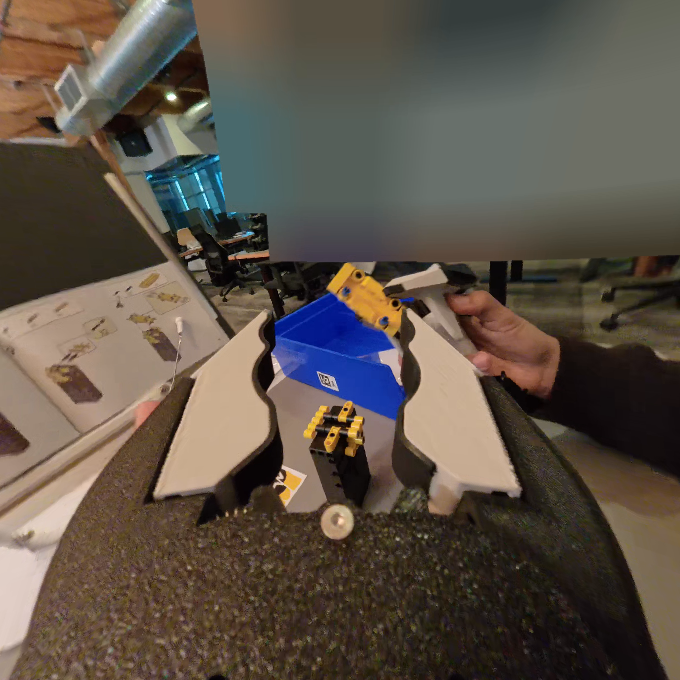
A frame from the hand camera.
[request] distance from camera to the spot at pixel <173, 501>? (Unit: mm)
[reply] 59 mm
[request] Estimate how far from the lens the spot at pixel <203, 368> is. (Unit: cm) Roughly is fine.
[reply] 9 cm
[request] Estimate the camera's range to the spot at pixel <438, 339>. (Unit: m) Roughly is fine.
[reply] 0.11 m
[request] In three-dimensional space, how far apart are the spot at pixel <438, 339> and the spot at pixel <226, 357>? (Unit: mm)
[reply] 78 mm
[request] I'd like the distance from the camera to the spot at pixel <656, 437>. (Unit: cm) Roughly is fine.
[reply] 23 cm
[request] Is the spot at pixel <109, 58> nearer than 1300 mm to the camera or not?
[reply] no
